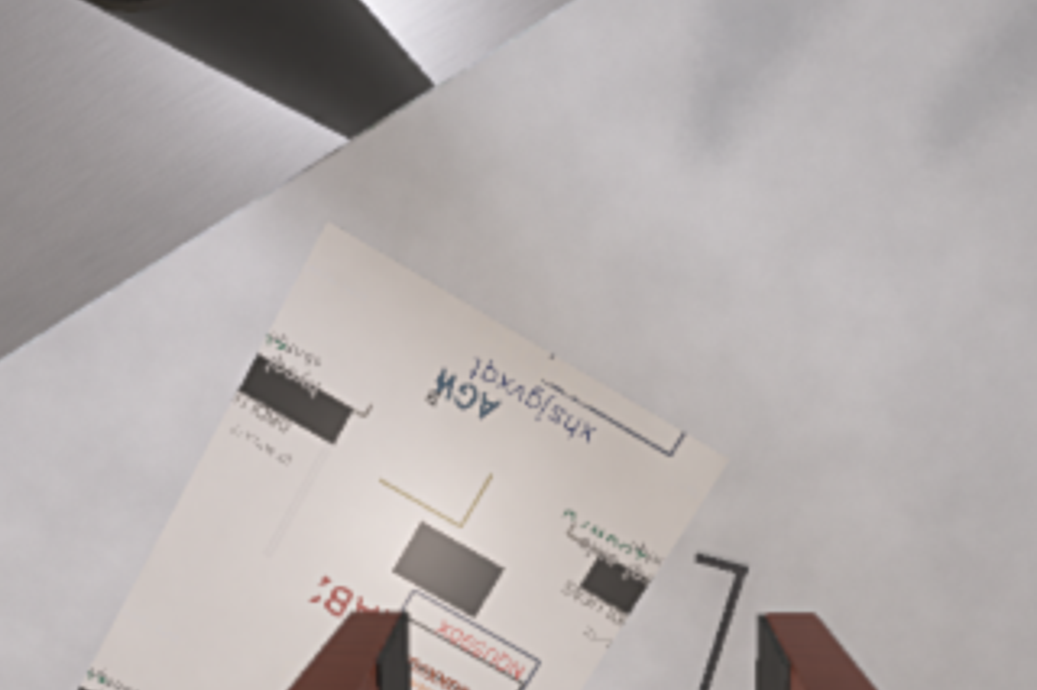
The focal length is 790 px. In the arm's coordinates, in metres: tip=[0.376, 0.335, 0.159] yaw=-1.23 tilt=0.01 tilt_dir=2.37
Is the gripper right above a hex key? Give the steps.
Hex key: at (727, 613)
Spot straight below the gripper: (588, 424)
Offset right in the picture ≈ 0.064 m
Offset up in the picture ≈ -0.089 m
Picture right, in the arm's axes = (cos(yaw), sin(yaw)) = (cos(-1.23), sin(-1.23)) = (0.334, -0.942)
Picture up, in the arm's axes = (-sin(yaw), cos(yaw)) = (0.942, 0.334)
Move = offset right * picture right + offset up * picture up = 0.064 * (0.334, -0.942) + (-0.089) * (0.942, 0.334) = (-0.062, -0.090) m
Target = tip + move = (0.376, 0.335) + (-0.062, -0.090) = (0.314, 0.245) m
Distance to move = sqrt((-0.062)^2 + (-0.090)^2) = 0.109 m
Lined up (within 0.02 m)? 0.109 >= 0.02, so no
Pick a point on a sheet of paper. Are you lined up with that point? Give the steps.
Sheet of paper: at (416, 513)
Spot straight below the gripper: (588, 424)
Offset right in the picture ≈ -0.081 m
Offset up in the picture ≈ -0.042 m
Picture right, in the arm's axes = (cos(yaw), sin(yaw)) = (cos(-1.23), sin(-1.23)) = (0.334, -0.942)
Picture up, in the arm's axes = (-sin(yaw), cos(yaw)) = (0.942, 0.334)
Move = offset right * picture right + offset up * picture up = -0.081 * (0.334, -0.942) + (-0.042) * (0.942, 0.334) = (-0.067, 0.062) m
Target = tip + move = (0.376, 0.335) + (-0.067, 0.062) = (0.309, 0.397) m
Distance to move = sqrt((-0.067)^2 + 0.062^2) = 0.091 m
Lined up (within 0.02 m)? 0.091 >= 0.02, so no
